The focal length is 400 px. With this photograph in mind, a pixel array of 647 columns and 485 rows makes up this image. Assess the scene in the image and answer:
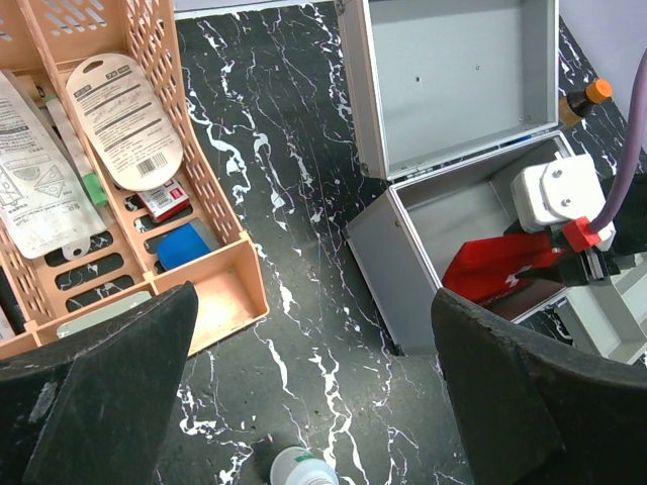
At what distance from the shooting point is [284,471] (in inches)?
12.66

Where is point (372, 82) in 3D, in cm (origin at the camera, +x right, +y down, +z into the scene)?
(4.6, -13.3, 32.2)

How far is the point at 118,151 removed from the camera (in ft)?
1.214

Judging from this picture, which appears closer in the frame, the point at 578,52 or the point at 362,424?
the point at 362,424

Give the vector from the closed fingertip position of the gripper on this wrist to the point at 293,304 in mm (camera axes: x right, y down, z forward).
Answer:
(-22, 43, 268)

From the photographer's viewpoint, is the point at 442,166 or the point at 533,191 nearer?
the point at 533,191

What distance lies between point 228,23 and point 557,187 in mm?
432

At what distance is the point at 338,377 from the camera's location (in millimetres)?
410

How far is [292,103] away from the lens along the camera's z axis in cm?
49.0

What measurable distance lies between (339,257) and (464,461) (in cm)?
26.1

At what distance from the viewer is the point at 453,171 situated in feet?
1.295

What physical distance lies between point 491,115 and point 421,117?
0.106 metres

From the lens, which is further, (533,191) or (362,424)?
(362,424)

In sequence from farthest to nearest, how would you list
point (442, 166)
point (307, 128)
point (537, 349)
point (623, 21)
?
point (623, 21) → point (307, 128) → point (442, 166) → point (537, 349)

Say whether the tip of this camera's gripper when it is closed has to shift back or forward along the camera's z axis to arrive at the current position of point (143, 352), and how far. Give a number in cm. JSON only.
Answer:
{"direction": "back", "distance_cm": 4.3}

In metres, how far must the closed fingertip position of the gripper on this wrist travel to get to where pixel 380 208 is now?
0.235

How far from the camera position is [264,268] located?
418mm

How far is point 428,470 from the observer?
41.1 cm

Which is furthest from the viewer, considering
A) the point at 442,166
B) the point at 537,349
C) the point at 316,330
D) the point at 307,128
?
the point at 307,128

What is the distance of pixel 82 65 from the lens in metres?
0.398

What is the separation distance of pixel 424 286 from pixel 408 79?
0.658 ft

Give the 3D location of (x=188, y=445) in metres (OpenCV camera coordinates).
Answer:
(-0.113, 0.178, 0.349)

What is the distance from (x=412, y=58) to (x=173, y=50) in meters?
0.223

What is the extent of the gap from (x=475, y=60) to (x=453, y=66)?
3.4 cm

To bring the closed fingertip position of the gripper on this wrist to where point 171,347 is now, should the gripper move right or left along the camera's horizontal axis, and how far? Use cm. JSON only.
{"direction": "left", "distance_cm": 4.5}

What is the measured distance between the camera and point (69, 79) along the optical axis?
394 millimetres

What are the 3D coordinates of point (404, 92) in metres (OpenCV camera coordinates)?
(0.086, -0.148, 0.384)
